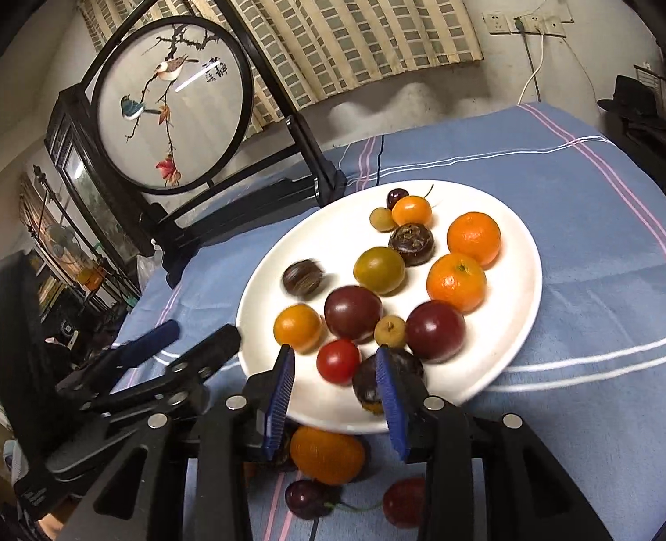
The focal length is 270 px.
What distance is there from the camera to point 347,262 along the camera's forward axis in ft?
0.888

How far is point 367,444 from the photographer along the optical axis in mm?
142

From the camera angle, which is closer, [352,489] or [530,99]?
[352,489]

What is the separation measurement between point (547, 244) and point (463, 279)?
0.109 meters

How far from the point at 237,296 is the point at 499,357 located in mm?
292

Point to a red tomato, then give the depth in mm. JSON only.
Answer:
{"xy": [339, 361], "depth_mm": 161}

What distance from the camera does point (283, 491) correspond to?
135mm

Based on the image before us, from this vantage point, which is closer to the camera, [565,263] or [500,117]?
[565,263]

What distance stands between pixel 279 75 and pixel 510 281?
35.47 inches

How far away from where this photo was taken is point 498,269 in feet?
0.592

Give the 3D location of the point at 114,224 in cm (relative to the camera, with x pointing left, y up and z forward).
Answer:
(134.6, 30.1, 124.2)

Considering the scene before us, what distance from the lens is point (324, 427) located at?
0.128 meters

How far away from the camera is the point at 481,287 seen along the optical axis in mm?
159

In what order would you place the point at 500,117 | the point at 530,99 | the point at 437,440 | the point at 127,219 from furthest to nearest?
1. the point at 127,219
2. the point at 530,99
3. the point at 500,117
4. the point at 437,440

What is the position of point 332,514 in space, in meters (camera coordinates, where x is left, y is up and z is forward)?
(0.001, -0.147, 0.113)

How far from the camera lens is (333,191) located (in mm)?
358

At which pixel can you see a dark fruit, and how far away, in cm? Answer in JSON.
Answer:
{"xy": [369, 380], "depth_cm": 13.7}

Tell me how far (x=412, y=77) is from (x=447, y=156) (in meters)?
0.638

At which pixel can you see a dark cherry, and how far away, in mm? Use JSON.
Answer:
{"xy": [307, 499], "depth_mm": 108}

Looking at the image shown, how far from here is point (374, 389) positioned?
132mm

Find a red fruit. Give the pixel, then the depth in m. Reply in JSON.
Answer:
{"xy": [404, 503], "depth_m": 0.090}
